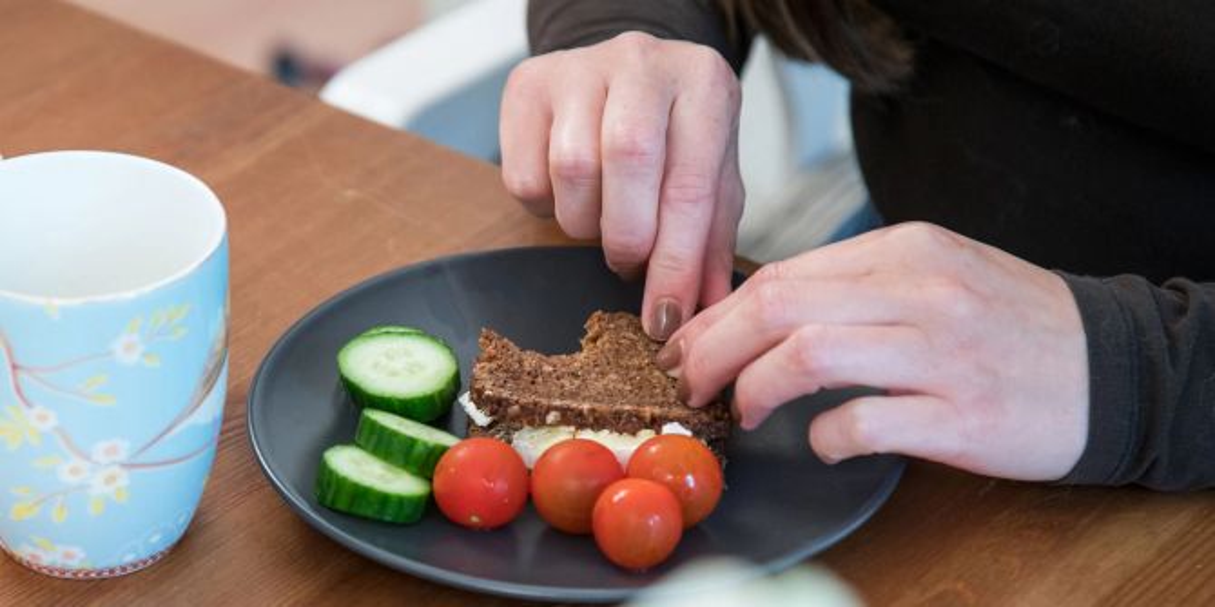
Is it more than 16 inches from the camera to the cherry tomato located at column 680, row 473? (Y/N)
Y.
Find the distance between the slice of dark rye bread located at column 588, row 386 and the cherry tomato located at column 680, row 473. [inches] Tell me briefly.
About 2.9 inches.
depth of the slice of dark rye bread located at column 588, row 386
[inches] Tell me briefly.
About 32.9 inches.
